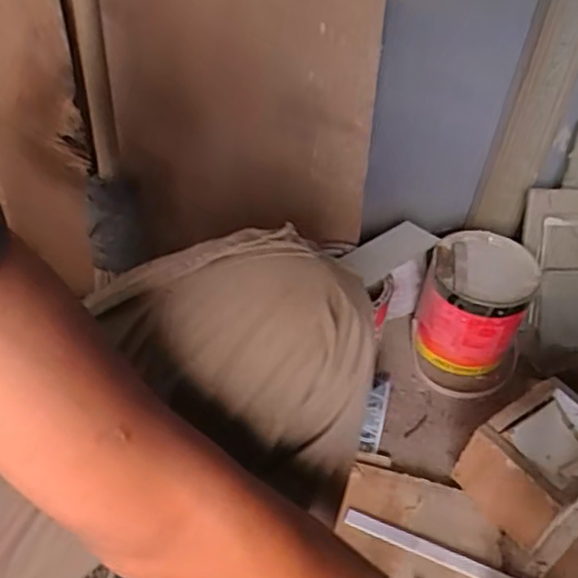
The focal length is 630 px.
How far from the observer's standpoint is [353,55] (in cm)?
77.9

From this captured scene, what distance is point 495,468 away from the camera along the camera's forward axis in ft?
2.427

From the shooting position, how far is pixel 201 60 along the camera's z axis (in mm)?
780

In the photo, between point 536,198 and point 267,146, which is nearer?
point 267,146

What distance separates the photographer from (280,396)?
13.98 inches

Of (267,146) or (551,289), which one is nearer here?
(267,146)

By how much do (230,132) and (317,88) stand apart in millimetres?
131

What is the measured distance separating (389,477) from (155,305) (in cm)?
53.3

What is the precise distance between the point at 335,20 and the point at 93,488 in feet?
2.103

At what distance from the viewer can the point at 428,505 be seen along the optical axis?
30.40 inches

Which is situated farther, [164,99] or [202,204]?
[202,204]

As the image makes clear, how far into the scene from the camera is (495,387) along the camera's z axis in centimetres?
92.9

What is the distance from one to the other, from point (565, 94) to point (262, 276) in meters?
0.764

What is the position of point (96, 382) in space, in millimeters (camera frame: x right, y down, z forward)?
(-78, 38, 256)

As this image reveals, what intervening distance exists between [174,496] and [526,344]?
32.61 inches

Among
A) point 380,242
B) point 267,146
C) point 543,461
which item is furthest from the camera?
point 380,242

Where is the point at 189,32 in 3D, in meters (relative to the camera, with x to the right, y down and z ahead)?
(-0.120, -0.309, 0.765)

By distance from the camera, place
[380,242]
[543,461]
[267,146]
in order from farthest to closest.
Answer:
[380,242] > [267,146] > [543,461]

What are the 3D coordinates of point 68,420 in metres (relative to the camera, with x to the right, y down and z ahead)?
(-0.087, 0.052, 0.248)

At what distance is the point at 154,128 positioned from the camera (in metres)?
0.844

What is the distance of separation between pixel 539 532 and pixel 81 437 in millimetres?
653

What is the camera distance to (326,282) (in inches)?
13.99

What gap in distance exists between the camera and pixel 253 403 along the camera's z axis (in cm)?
35.2
